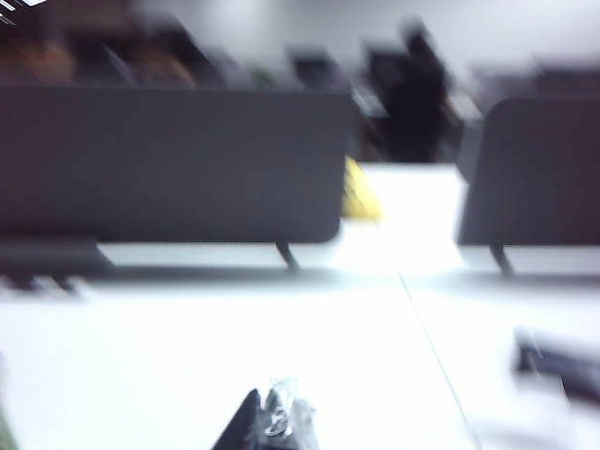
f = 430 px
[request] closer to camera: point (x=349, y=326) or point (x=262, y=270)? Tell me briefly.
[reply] Between point (x=349, y=326) and point (x=262, y=270), the one closer to the camera is point (x=349, y=326).
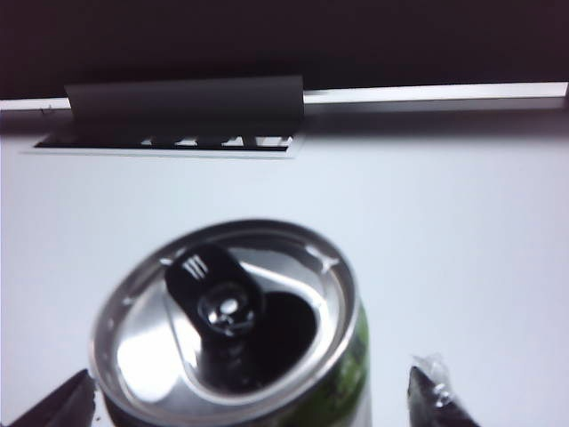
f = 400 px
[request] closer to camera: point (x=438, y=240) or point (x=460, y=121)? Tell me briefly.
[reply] Between point (x=438, y=240) and point (x=460, y=121), the one closer to the camera is point (x=438, y=240).
